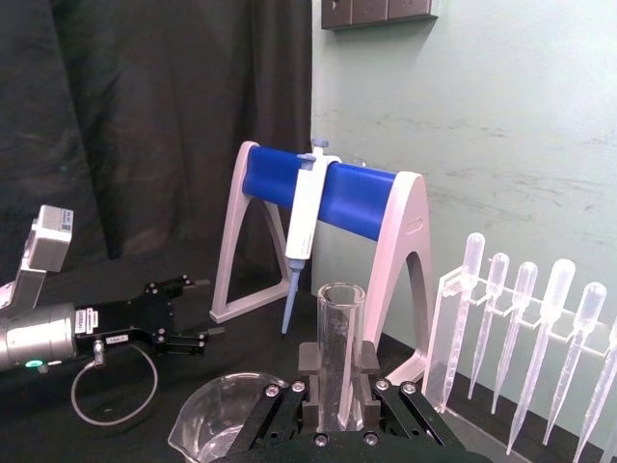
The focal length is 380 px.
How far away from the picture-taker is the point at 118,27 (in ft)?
2.241

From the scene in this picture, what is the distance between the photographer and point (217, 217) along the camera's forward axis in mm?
952

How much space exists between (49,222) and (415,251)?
0.335m

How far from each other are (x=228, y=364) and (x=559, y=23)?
70.0cm

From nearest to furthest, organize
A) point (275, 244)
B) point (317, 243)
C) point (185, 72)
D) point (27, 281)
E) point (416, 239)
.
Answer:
point (27, 281) → point (416, 239) → point (275, 244) → point (185, 72) → point (317, 243)

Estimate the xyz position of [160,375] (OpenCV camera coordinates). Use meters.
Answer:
(-0.193, 0.188, 0.494)

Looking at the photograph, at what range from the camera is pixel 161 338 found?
15.99 inches

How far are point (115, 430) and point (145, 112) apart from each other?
0.591 meters

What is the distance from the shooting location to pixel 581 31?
1.812 feet

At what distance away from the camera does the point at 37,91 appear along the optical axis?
632 millimetres

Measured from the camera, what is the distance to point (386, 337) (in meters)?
0.579

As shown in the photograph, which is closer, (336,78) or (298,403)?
(298,403)

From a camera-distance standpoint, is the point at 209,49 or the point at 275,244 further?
the point at 209,49

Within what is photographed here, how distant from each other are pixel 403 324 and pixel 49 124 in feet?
2.819

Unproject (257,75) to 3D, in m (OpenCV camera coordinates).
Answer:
(-0.113, -0.356, 0.859)

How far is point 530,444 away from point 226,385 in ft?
1.072

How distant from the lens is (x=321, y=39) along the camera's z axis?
34.91 inches

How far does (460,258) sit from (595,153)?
0.992 ft

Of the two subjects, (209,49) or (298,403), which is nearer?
(298,403)

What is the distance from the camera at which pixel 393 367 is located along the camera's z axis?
52.6 centimetres

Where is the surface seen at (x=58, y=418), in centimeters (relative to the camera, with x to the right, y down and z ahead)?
(-28.5, 21.2, 43.0)

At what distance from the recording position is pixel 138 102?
2.463 ft

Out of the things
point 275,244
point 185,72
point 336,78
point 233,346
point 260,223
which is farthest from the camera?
point 260,223
